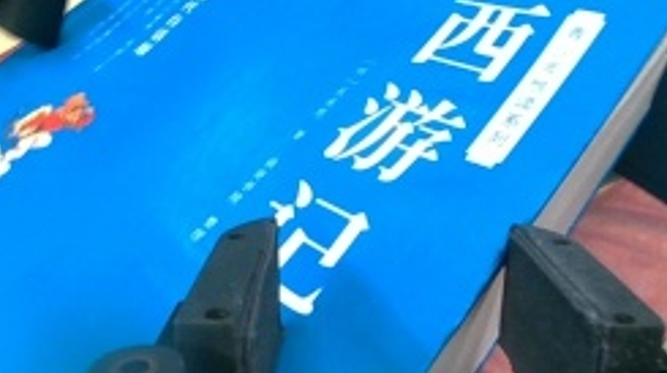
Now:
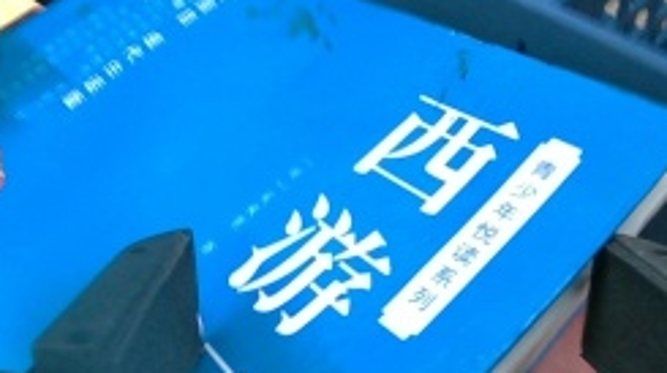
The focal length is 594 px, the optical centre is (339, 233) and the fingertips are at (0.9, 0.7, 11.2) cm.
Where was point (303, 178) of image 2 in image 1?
[370, 73]
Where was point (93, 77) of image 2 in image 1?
[159, 30]
